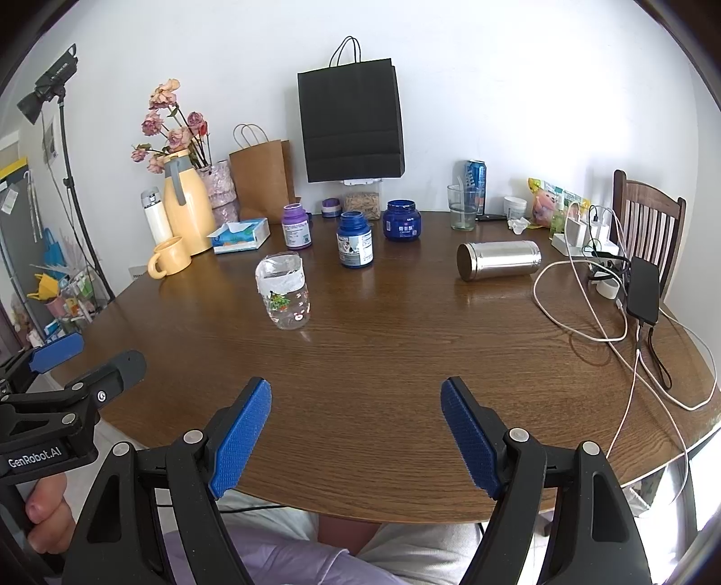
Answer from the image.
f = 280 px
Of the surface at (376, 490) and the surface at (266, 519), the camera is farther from the surface at (266, 519).
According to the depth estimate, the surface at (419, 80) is 56 cm from the camera.
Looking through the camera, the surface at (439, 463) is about 21 cm away.
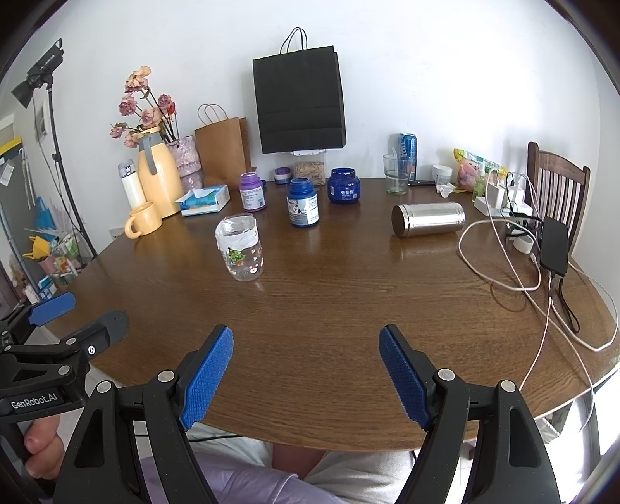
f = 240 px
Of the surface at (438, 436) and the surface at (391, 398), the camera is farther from the surface at (391, 398).
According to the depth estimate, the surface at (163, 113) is 57 cm from the camera.
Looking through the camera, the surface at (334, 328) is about 29 cm away.
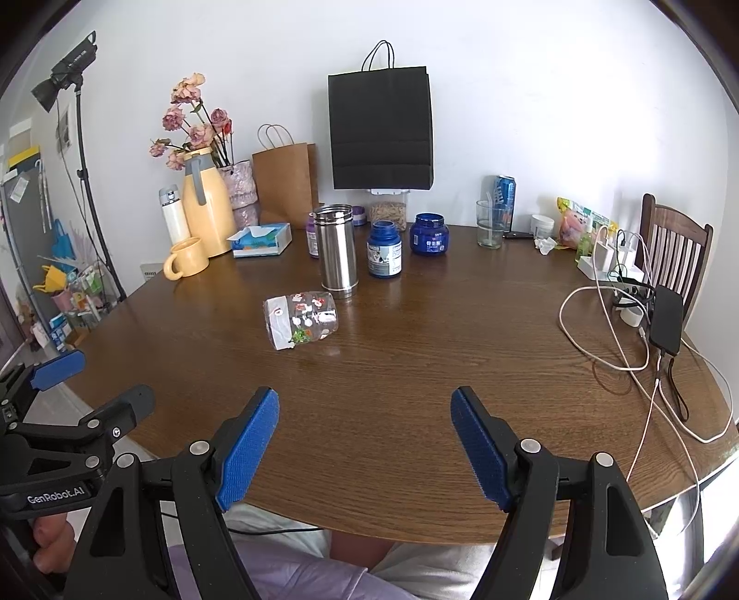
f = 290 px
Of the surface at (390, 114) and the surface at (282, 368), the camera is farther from the surface at (390, 114).
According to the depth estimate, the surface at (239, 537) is 26 cm from the camera.
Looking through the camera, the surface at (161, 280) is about 64 cm away.
